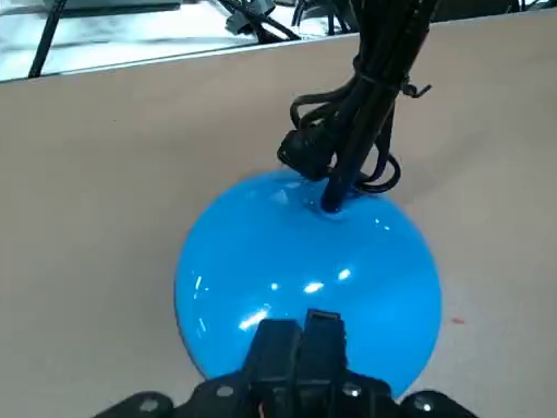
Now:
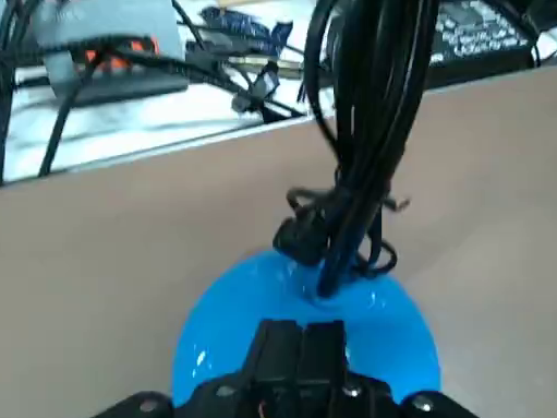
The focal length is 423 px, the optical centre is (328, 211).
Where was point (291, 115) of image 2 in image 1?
[288, 37]
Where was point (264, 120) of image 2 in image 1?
[260, 41]
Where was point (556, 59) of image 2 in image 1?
[539, 5]
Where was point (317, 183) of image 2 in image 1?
hidden
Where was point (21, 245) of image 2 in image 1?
[16, 140]
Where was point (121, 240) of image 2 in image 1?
[121, 141]
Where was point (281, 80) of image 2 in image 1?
[276, 5]
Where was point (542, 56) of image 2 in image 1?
[526, 1]
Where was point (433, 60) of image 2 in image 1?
out of view
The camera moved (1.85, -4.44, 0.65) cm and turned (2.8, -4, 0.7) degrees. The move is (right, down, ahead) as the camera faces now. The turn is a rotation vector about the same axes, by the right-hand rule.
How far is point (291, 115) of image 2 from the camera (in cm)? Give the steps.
Match in image 1: (288, 37)
Lens distortion: small
Corrected for the turn = (288, 37) rotated by (-2.8, 4, -0.7) degrees = (316, 62)
Shift in y = 62 - 115 = -53 px
Pixels from centre = 62 - 211 = -149 px
Depth = (focal length × move down - pixels from centre × move ahead) / shift = (423 × (-4.44) - (-149) × 0.65) / (-53) = (-1878.12 - (-96.85)) / (-53) = -1781.27 / (-53) = 33.6 cm
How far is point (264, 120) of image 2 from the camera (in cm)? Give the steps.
Match in image 1: (260, 41)
Lens distortion: small
Corrected for the turn = (260, 41) rotated by (-2.8, 4, -0.7) degrees = (289, 67)
Shift in y = 67 - 120 = -53 px
Pixels from centre = 67 - 211 = -144 px
Depth = (focal length × move down - pixels from centre × move ahead) / shift = (423 × (-4.44) - (-144) × 0.65) / (-53) = (-1878.12 - (-93.6)) / (-53) = -1784.52 / (-53) = 33.7 cm
